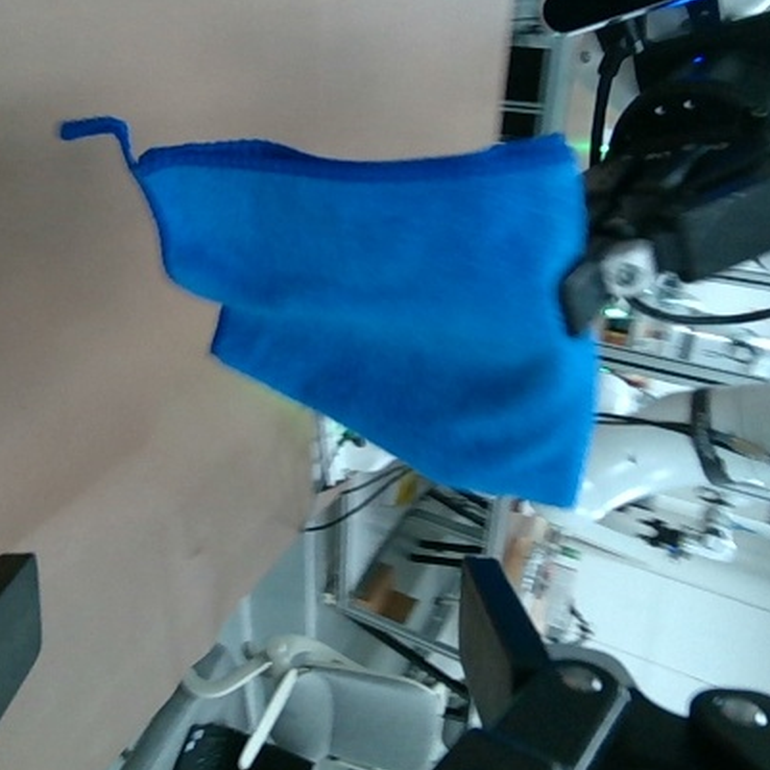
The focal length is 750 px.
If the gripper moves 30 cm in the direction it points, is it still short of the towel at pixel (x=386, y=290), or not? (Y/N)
N

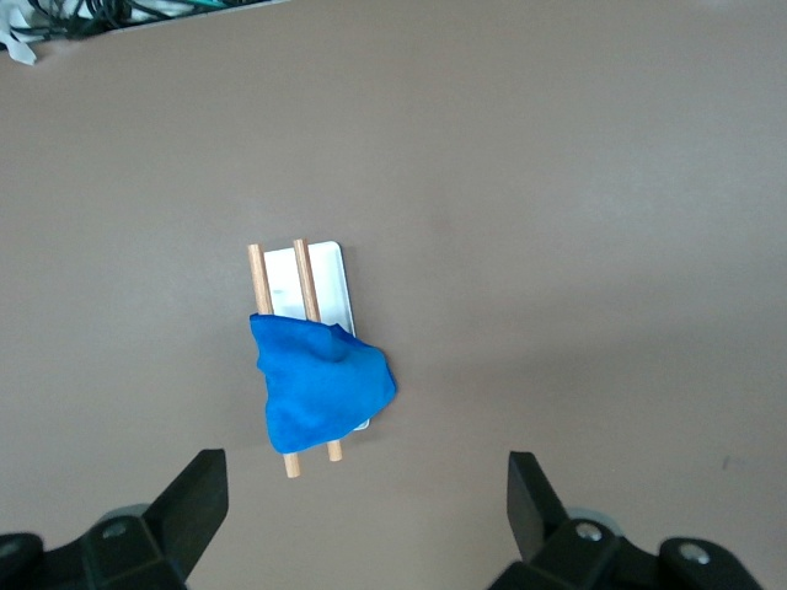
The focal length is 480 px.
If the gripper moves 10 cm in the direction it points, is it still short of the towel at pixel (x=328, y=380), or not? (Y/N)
Y

